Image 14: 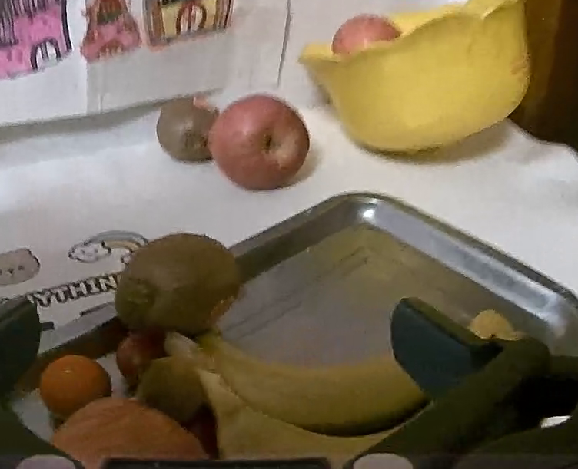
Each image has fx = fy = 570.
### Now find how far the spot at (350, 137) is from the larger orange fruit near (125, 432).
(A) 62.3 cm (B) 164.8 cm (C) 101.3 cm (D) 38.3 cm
D

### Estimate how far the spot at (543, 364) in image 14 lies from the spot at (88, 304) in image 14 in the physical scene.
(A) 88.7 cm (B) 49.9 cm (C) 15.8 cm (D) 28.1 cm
D

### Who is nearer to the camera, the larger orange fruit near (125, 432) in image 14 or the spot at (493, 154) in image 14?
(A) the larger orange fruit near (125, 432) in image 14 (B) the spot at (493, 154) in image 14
A

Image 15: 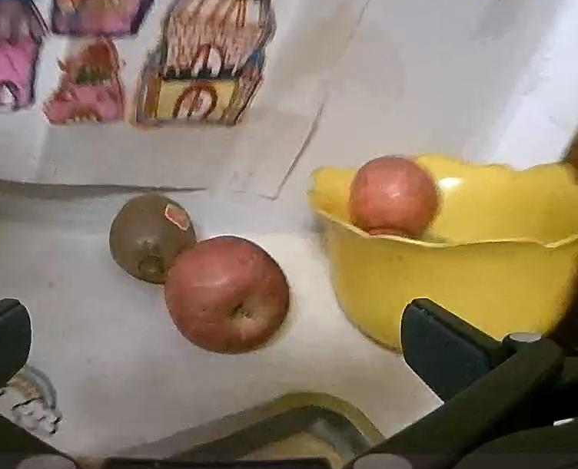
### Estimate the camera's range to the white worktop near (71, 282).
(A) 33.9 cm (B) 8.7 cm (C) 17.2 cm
A

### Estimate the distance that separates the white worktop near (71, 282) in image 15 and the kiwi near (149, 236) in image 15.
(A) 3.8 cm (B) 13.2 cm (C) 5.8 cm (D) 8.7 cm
C

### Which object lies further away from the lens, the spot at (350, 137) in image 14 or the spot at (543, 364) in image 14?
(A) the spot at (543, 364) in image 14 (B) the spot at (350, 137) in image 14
B

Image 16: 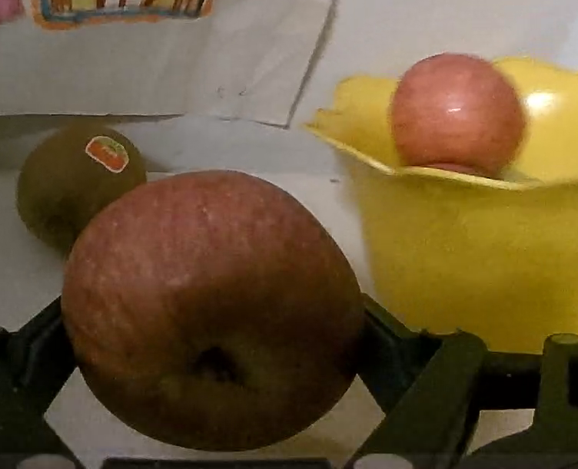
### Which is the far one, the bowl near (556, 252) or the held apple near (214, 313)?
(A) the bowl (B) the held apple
A

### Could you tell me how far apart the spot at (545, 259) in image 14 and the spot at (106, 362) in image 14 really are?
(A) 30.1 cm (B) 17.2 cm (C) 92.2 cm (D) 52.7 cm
A

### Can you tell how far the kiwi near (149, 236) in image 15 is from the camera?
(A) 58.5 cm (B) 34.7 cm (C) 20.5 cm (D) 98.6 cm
B

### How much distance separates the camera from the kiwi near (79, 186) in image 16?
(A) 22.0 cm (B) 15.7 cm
A

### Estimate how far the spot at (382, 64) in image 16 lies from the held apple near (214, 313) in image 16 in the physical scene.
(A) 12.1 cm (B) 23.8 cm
B

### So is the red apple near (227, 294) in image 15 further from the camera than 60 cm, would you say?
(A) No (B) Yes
A

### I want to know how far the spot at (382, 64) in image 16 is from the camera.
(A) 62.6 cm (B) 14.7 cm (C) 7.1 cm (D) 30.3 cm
D

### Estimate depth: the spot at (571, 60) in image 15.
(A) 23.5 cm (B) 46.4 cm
B

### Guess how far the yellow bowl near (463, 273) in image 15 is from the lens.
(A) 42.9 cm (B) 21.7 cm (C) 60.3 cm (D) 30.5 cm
D

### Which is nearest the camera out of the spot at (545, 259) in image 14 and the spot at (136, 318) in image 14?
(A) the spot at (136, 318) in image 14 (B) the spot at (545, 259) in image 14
A

